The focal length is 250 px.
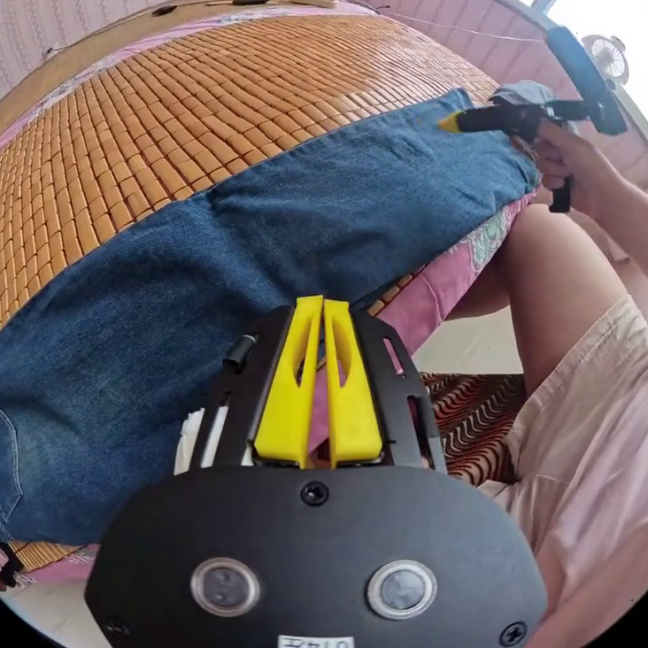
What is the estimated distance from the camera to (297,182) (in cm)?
25.5

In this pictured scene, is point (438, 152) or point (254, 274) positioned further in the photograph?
point (438, 152)

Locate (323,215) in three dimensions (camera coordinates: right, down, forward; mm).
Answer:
(0, -114, 248)

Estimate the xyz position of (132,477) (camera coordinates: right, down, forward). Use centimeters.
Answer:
(-16.7, 14.1, 15.9)

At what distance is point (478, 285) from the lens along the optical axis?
0.498 metres

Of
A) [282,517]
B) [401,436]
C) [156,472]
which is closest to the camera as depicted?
[282,517]

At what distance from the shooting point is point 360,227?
0.254m

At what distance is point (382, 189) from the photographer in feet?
0.895

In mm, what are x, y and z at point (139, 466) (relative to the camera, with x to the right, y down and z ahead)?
(-158, 128, 163)

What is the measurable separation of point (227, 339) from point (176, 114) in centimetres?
38.6

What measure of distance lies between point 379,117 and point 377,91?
0.132 m

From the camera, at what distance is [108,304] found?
18.3 centimetres

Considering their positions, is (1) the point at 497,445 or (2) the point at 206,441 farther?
(1) the point at 497,445

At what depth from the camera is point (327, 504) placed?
0.048 metres

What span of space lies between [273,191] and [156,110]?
317mm

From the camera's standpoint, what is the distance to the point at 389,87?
0.358m

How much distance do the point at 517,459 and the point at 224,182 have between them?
50.6cm

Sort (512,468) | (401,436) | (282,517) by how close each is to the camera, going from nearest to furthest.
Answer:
(282,517) < (401,436) < (512,468)

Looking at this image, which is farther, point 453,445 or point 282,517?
point 453,445

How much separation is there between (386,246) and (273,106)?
298mm

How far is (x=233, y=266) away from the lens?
0.220 metres

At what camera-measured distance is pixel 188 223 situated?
0.696 ft

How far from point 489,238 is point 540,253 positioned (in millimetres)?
111
